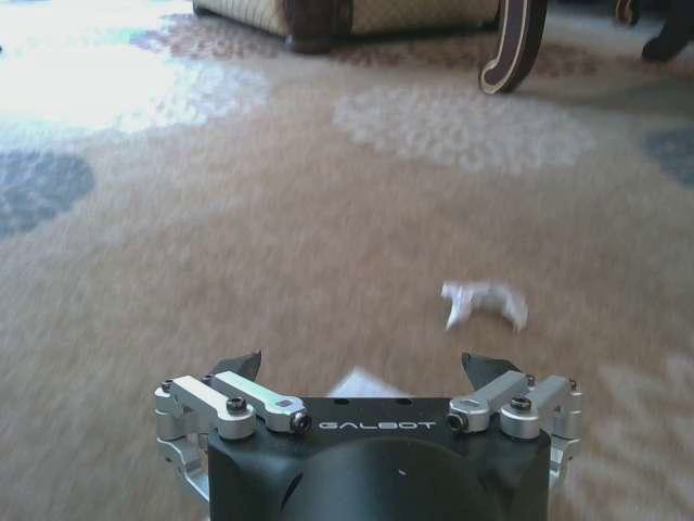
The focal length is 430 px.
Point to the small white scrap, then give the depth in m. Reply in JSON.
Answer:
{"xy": [485, 303], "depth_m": 0.356}

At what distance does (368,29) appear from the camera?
120.1 cm

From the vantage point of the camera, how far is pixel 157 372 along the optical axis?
0.299 meters

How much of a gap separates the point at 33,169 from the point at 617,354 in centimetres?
68.1

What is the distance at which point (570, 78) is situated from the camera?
1.013 m

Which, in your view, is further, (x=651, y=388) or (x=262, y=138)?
(x=262, y=138)

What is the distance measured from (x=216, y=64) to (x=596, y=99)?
86.4 centimetres

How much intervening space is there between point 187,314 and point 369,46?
1.156 m

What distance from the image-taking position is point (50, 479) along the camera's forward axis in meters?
0.238

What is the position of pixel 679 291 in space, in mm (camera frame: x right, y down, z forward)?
(310, 27, 386)

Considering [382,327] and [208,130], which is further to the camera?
[208,130]

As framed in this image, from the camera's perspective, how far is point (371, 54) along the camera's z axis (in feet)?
3.816

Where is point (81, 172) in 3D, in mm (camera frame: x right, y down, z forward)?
(-337, -117, 546)

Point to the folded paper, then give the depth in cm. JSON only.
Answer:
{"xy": [363, 382], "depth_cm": 29.7}

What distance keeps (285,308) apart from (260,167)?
0.279m

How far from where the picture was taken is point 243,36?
4.334ft

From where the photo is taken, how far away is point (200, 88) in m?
0.863

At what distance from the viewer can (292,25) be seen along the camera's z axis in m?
1.074
